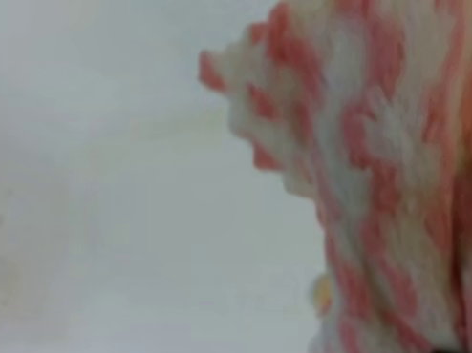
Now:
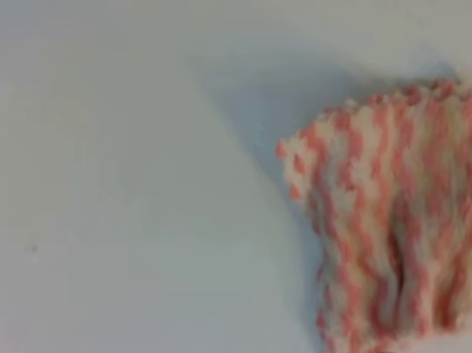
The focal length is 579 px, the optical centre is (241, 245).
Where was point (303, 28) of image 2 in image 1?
out of view
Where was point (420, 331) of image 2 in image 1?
out of view
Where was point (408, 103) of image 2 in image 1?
out of view
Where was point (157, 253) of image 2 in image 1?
out of view
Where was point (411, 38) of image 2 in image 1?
out of view
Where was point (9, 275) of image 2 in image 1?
out of view
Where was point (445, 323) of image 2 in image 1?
out of view
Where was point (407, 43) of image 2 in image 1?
out of view
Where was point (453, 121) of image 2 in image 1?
out of view
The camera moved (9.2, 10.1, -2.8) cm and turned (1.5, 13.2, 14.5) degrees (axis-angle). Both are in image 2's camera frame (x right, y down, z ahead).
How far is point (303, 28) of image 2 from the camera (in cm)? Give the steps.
In image 1: out of view, so can't triangulate
Depth by eye ≈ 27.2 cm
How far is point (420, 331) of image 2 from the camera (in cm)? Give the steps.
In image 1: out of view, so can't triangulate
Depth by eye ≈ 26.7 cm
